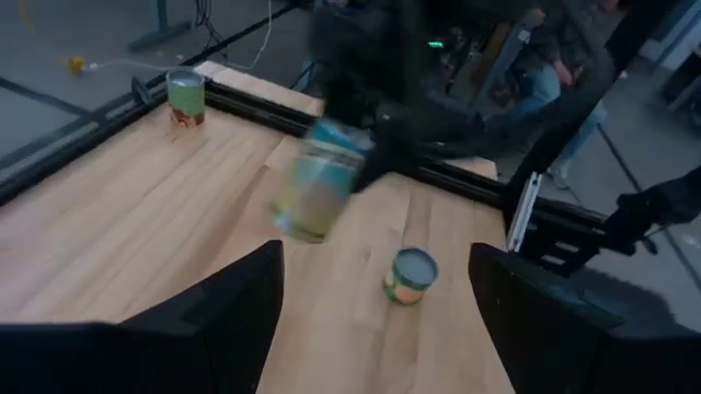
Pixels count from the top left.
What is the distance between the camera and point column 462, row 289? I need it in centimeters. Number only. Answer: 55.8
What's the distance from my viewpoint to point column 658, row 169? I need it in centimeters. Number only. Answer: 339.5
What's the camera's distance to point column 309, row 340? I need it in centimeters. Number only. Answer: 43.5
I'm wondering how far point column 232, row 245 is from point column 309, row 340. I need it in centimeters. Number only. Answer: 17.6
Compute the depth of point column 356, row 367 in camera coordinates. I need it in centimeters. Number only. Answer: 42.6
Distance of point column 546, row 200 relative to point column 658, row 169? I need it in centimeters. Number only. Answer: 366.4
